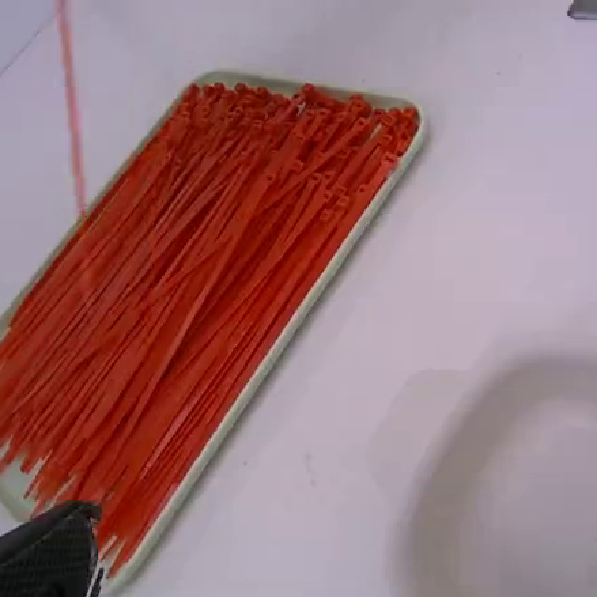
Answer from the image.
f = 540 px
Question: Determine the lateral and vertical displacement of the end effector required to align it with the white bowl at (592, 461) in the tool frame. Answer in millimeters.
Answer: 106 right and 82 down

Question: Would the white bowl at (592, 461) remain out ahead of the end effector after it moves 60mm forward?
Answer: Yes

